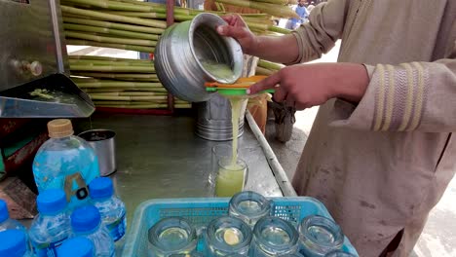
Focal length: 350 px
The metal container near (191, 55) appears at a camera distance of 77.6 cm.
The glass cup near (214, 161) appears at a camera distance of 91.2 cm.
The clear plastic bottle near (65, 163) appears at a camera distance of 69.2 cm.
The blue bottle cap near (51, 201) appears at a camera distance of 51.2 cm.
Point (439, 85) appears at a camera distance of 61.6 cm.
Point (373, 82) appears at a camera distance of 63.6 cm.
